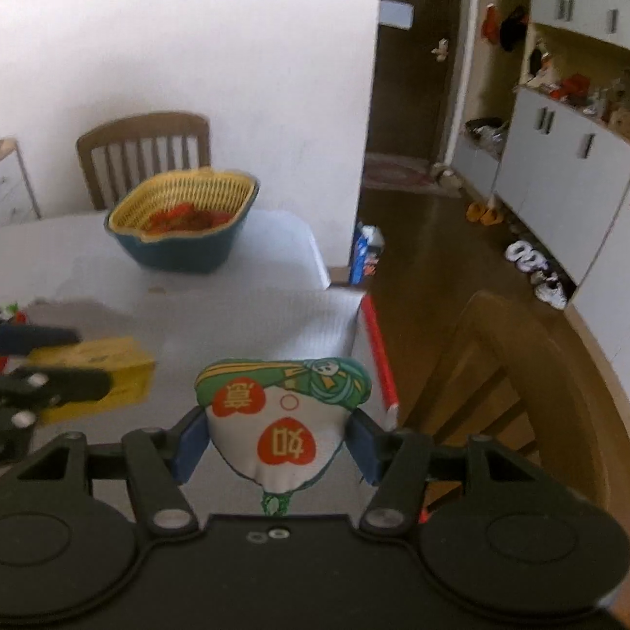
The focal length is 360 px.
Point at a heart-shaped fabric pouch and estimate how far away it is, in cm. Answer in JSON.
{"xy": [278, 416], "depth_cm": 12.8}
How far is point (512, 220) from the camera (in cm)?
196.8
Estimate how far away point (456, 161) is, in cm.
243.5
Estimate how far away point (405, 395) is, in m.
1.211
